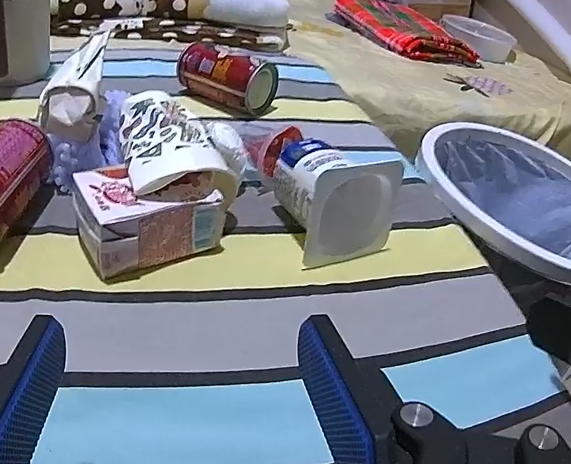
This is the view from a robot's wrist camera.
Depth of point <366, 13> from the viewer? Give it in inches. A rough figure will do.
Around 41 in.
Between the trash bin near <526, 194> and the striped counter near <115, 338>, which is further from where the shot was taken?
That's the trash bin.
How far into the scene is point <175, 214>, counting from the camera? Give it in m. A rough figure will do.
Its depth is about 0.23 m.
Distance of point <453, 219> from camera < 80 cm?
Yes.
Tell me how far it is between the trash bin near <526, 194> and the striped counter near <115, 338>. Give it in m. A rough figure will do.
roughly 0.47 m
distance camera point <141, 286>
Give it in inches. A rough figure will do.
That's 9 in.
